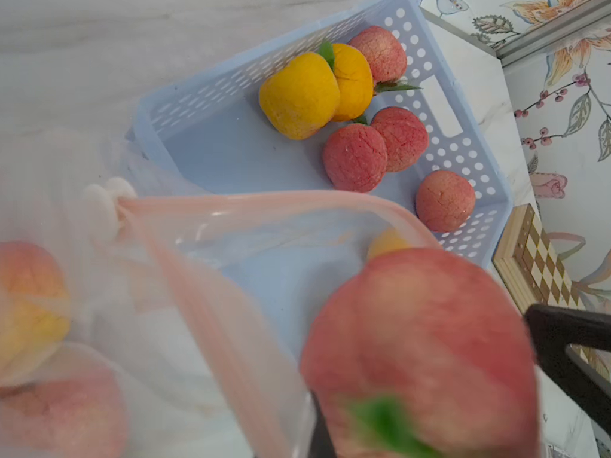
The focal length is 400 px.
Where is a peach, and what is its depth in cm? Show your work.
Location: (445, 197)
Endpoints: (419, 188), (469, 215)
Span in pixels = √((469 − 419)² + (215 − 188)²) = 57 px
True span ≈ 5.7 cm
Depth = focal length × true span ÷ span in pixels = 400 × 5.7 ÷ 57 = 40.0 cm
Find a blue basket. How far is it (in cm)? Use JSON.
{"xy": [201, 127], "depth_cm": 30.5}
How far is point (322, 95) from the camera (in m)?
0.310
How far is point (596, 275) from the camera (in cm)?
68.4
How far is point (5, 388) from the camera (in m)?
0.181
